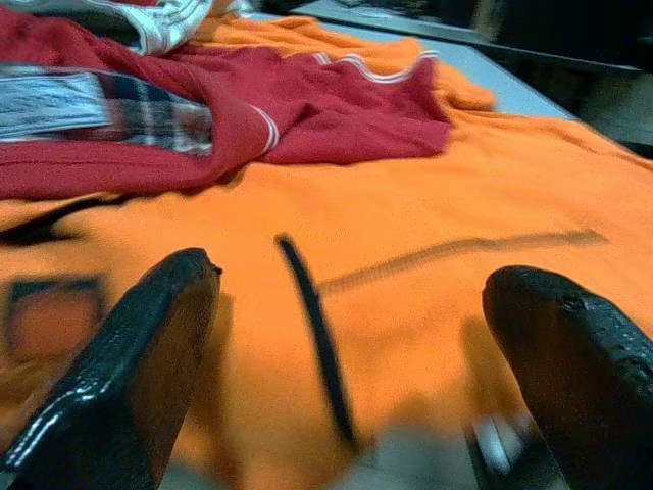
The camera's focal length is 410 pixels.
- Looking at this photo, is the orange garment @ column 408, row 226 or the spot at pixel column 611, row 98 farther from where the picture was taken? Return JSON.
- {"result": "spot at pixel column 611, row 98"}
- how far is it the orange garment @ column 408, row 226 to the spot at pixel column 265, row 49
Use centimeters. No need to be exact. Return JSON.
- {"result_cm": 25}
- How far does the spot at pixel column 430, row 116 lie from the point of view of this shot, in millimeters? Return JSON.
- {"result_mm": 289}
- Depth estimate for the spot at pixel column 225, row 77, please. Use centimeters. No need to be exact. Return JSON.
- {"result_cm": 28}
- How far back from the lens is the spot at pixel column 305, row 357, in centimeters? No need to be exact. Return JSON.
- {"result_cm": 10}
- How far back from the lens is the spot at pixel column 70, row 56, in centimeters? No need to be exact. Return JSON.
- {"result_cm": 18}
